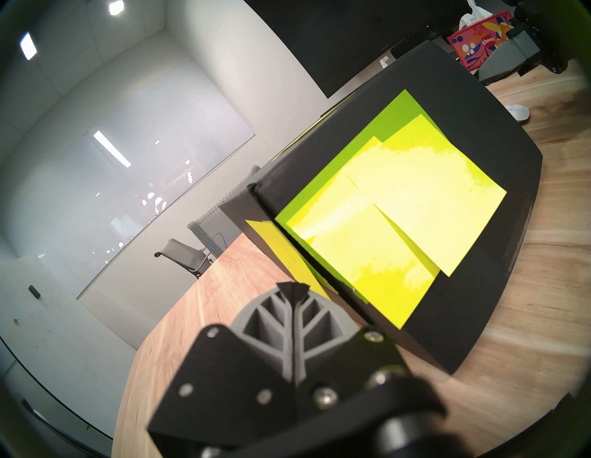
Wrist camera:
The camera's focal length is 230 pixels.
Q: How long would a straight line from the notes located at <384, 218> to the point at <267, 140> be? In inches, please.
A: Somewhere around 109.6 inches.
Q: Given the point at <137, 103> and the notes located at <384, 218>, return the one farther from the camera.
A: The point at <137, 103> is more distant.
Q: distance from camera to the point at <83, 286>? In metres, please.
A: Somewhere near 1.987 metres.
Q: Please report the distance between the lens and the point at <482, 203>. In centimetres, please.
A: Maybe 12.8 centimetres.
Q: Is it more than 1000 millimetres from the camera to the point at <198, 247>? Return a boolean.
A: True
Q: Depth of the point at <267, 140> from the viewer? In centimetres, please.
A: Its depth is about 268.0 centimetres.
